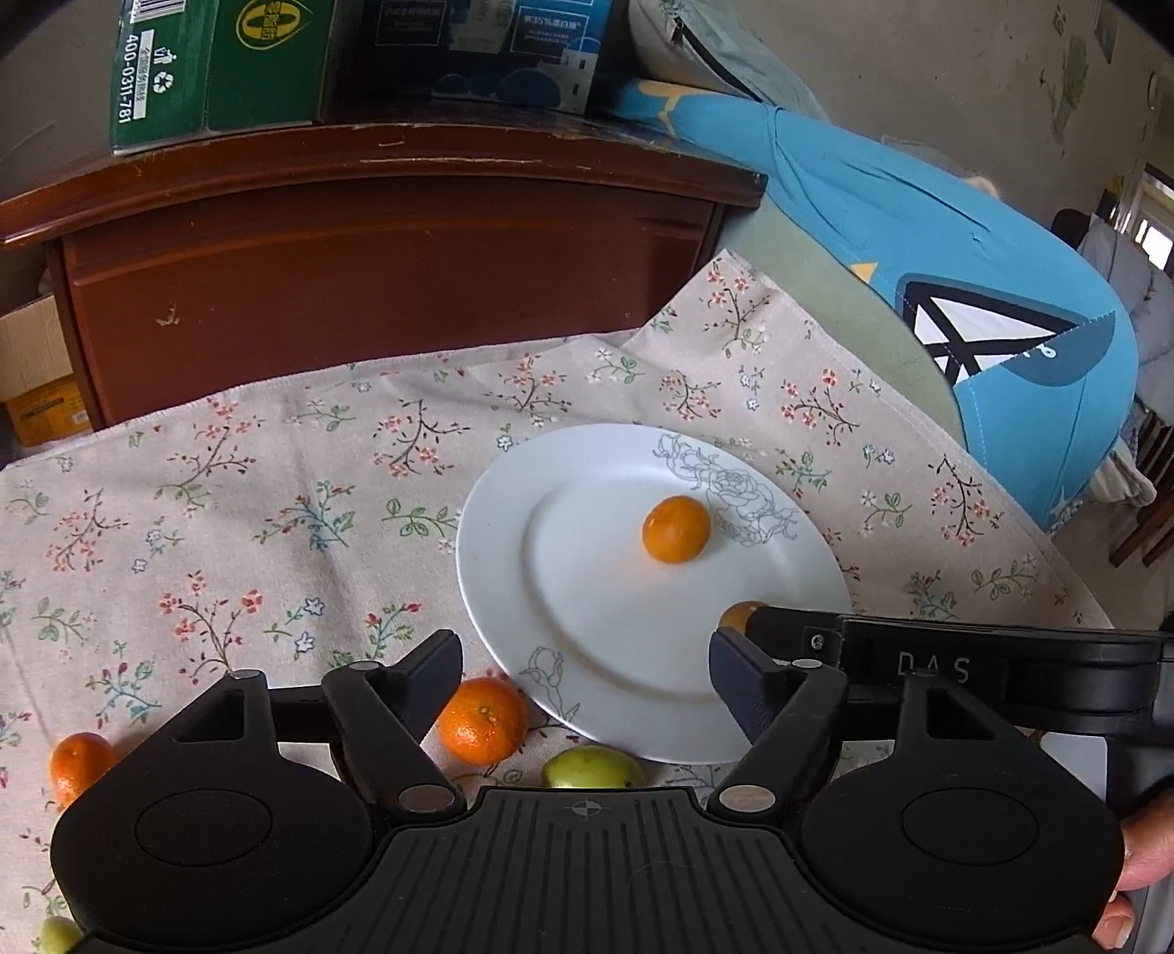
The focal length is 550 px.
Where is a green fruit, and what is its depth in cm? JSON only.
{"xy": [585, 766], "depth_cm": 17.5}
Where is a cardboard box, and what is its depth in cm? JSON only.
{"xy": [503, 51], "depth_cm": 37.1}
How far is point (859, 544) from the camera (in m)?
0.326
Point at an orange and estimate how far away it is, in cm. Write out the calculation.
Position in the image: (674, 534)
Edges: (651, 555), (702, 505)
Span in pixels = sqrt((702 - 651)**2 + (555 - 505)**2) = 71 px
Actual span ~ 3.5 cm
Distance from the camera = focal length * actual span / span in pixels = 550 * 3.5 / 71 = 27.1 cm
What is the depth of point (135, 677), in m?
0.165
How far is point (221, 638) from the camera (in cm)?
19.2
